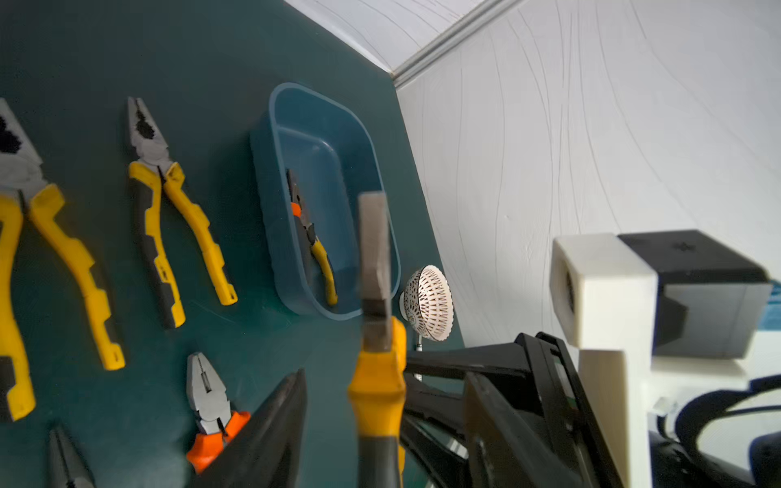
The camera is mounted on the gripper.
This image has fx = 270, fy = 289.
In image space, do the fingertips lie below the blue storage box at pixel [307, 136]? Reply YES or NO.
YES.
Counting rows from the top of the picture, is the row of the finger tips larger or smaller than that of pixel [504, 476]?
The row number is smaller for the finger tips.
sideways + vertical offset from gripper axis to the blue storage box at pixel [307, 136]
Move the gripper 10.7 cm left and 3.2 cm up.
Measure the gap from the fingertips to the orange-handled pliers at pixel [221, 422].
Estimated at 19.4 cm.
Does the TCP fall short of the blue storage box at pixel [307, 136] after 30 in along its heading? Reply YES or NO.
NO
